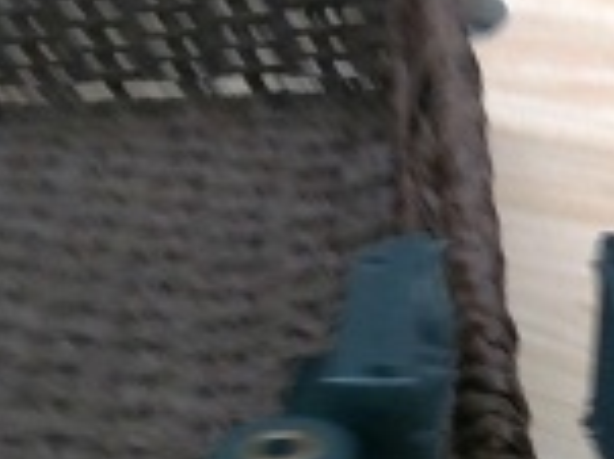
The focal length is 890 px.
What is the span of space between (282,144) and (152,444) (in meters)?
0.114

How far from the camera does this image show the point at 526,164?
317 millimetres

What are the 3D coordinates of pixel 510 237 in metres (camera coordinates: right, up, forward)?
(0.069, -0.003, 0.293)

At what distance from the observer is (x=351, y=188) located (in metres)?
0.278

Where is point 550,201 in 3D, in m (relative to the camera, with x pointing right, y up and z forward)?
(0.086, 0.010, 0.303)

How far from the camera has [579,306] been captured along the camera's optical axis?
10.54 inches

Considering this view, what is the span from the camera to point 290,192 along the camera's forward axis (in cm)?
28.3

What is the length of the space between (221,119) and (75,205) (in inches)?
2.22

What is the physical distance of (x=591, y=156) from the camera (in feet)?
1.039

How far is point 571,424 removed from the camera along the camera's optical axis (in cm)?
23.9

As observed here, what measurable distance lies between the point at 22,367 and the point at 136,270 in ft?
0.136

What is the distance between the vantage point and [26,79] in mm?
334

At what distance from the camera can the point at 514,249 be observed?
289 mm

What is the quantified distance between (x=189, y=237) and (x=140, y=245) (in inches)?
0.58

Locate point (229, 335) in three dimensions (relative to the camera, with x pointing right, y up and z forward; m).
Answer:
(-0.020, -0.029, 0.248)

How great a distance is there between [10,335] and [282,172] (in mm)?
94

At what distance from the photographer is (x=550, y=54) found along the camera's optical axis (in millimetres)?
364

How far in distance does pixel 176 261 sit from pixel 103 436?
0.197 ft
